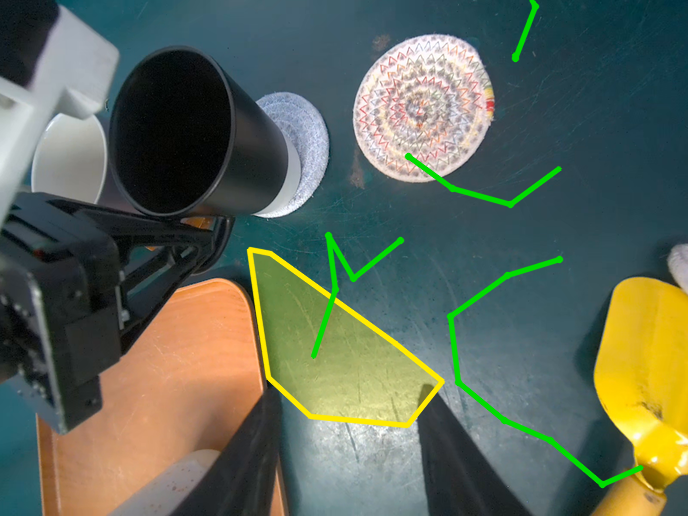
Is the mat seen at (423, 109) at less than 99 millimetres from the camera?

No.

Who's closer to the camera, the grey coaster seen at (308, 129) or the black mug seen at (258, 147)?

The black mug.

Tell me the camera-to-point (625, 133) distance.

Approximately 190 millimetres.

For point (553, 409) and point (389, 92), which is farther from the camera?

Point (389, 92).

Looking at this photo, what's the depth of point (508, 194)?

Approximately 208 millimetres.

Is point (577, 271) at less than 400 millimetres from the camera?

Yes.

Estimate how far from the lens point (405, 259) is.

Approximately 228 millimetres.

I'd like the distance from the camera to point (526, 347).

Approximately 201 millimetres.

